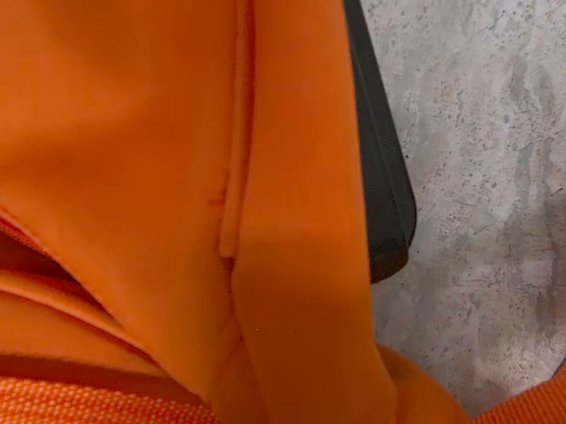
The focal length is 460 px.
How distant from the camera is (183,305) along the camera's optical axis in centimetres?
11.0

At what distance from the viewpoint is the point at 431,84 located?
6.21 inches

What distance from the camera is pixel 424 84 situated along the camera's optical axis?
0.158m

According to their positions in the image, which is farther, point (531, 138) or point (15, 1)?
point (531, 138)

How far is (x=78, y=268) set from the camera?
0.387 ft

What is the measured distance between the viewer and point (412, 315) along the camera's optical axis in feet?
0.515

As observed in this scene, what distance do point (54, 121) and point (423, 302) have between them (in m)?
0.118

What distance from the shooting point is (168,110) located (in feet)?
0.378

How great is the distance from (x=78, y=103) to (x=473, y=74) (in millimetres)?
124

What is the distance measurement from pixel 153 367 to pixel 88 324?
0.059 feet

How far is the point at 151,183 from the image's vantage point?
0.379 ft

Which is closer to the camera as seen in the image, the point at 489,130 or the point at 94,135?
the point at 94,135

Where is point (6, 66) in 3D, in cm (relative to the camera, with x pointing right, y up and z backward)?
(-6.1, 3.2, -12.4)

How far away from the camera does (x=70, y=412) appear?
122mm

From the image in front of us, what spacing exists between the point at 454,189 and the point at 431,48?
49 mm

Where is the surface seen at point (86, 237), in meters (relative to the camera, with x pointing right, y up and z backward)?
(-0.042, -0.005, -0.117)

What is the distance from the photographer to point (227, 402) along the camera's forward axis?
106mm

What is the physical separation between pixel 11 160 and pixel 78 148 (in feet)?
0.049

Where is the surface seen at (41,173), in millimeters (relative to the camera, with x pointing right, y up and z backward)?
(-53, 9, -122)
